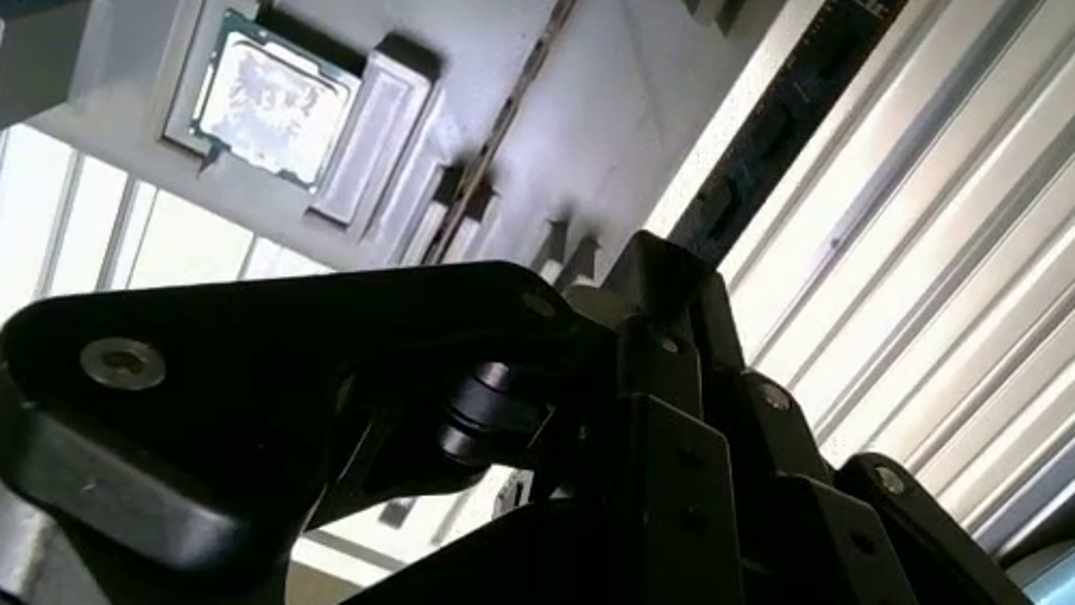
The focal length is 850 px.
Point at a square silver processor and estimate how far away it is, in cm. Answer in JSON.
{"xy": [273, 108], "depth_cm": 22.8}
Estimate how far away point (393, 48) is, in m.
0.228
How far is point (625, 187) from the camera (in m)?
0.255
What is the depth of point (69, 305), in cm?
7.4
